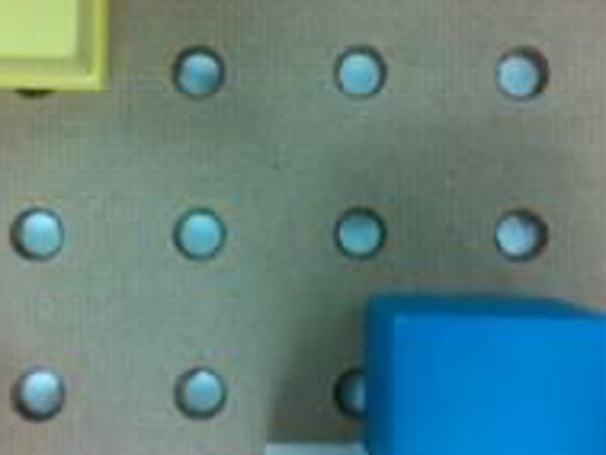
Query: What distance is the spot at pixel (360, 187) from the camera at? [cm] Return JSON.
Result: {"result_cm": 15.5}
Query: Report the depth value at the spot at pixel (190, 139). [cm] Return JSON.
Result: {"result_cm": 15.3}
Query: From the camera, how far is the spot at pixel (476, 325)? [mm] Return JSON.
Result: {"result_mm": 128}
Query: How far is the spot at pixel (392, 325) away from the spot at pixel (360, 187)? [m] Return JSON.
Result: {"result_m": 0.033}
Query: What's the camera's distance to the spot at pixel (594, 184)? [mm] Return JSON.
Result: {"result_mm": 158}
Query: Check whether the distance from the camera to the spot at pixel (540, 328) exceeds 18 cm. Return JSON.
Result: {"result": false}
